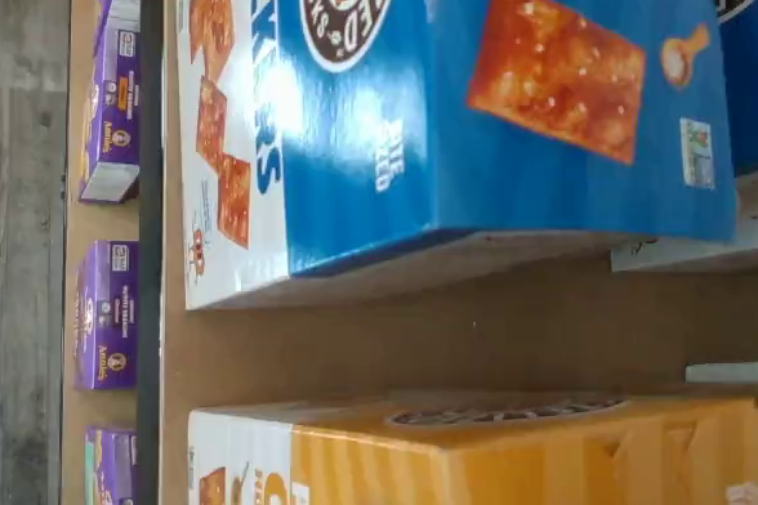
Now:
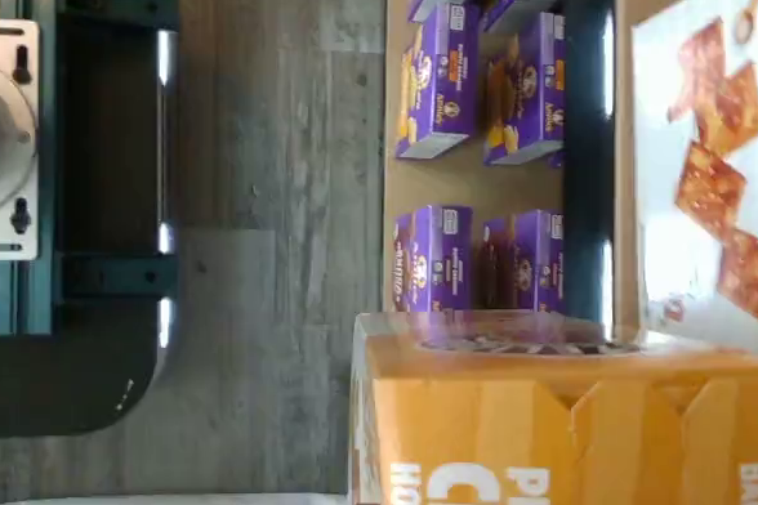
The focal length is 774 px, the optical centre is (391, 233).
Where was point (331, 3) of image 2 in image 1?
[10, 38]
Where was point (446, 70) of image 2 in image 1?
[114, 97]
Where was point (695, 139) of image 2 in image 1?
[200, 74]
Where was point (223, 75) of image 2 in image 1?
out of view
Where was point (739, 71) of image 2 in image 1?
out of view
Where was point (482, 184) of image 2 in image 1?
hidden
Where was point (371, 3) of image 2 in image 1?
[57, 41]
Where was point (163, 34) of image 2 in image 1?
out of view
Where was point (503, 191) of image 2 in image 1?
hidden
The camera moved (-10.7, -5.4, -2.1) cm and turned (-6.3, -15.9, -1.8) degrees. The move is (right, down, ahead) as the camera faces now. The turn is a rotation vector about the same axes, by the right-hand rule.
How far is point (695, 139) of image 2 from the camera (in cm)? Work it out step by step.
In image 1: (200, 74)
Lens distortion: small
With the camera's turn undone = (200, 74) rotated by (6.3, 15.9, 1.8) degrees = (423, -14)
Parallax in x = 423 − 695 = -272 px
Pixels from centre = 423 − 391 = 32 px
Depth = (focal length × move right − pixels from centre × move ahead) / parallax = (774 × (-10.7) − 32 × (-2.1)) / (-272) = (-8281.8 − (-67.2)) / (-272) = -8214.6 / (-272) = 30.2 cm
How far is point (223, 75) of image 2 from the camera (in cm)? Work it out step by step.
In image 1: out of view, so can't triangulate
Depth ≈ 104.7 cm
